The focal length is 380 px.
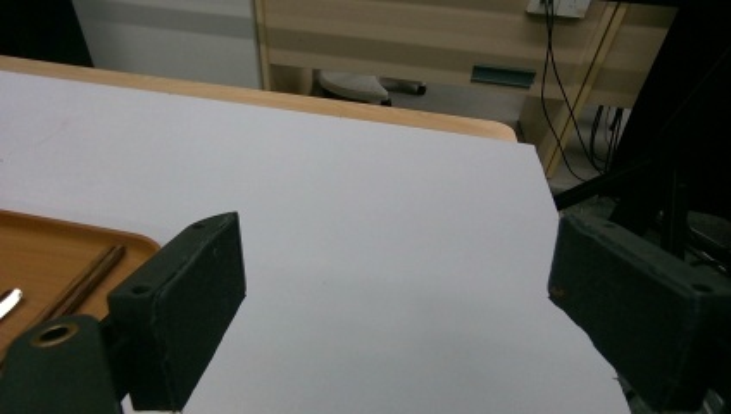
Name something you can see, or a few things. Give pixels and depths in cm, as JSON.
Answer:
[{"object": "chopsticks", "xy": [87, 280], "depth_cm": 20.0}]

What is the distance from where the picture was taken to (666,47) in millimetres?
933

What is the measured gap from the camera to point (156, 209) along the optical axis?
25.9 cm

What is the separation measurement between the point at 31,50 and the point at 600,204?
6.502 feet

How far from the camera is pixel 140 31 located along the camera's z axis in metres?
1.427

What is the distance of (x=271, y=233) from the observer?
0.247 metres

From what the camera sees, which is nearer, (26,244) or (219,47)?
(26,244)

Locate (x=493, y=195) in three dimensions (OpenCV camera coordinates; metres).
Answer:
(0.103, -0.009, 0.297)

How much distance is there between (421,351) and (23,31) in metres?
1.561

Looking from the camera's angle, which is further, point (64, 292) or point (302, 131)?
point (302, 131)

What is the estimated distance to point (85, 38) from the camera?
4.853ft

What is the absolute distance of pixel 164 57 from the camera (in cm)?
147.3

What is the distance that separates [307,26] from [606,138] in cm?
132.0

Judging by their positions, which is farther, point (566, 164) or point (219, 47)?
point (566, 164)

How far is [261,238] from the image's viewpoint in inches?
9.55

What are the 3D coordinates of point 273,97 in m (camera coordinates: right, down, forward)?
(-0.119, -0.141, 0.485)

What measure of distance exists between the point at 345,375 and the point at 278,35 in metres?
1.433

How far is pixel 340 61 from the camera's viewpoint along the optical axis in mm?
1394
